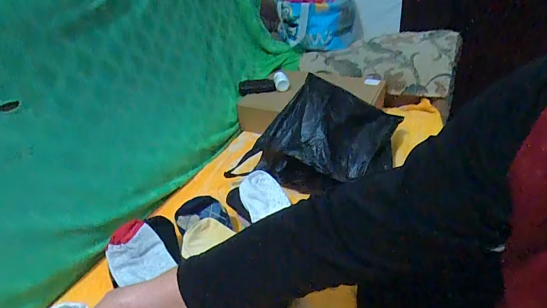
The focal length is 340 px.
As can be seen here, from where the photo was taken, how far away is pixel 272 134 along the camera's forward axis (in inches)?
30.47

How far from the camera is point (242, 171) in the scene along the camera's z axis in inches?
30.31

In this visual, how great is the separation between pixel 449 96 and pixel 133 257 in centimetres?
91.8

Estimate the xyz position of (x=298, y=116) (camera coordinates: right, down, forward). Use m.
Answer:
(0.058, -0.087, 0.784)

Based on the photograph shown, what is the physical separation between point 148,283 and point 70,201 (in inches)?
11.46

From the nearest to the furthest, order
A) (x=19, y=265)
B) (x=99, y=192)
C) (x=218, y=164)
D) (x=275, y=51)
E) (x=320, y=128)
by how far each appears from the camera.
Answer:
1. (x=19, y=265)
2. (x=99, y=192)
3. (x=320, y=128)
4. (x=218, y=164)
5. (x=275, y=51)

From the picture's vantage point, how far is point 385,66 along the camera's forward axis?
40.83 inches

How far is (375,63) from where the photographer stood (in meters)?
1.046

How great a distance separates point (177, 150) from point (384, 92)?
0.634 m

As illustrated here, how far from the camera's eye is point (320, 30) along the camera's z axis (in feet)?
3.783

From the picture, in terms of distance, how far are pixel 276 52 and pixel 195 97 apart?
0.402m

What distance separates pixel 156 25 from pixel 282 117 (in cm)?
37.0

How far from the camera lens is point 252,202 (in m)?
0.634

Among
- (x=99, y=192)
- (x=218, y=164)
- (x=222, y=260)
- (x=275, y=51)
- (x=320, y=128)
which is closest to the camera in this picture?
(x=222, y=260)

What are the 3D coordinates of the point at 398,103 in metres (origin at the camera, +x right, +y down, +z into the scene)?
(0.379, -0.153, 1.019)

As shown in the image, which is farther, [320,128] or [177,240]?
[320,128]

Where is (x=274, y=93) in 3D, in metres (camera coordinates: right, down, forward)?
(0.004, -0.188, 1.055)

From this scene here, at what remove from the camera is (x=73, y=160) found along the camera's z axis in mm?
609

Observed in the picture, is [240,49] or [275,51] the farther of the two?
[275,51]

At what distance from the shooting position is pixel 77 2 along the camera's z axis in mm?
632

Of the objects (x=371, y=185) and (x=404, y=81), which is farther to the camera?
(x=404, y=81)

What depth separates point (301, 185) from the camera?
0.747 meters

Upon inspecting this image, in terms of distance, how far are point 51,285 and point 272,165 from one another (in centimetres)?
46.1
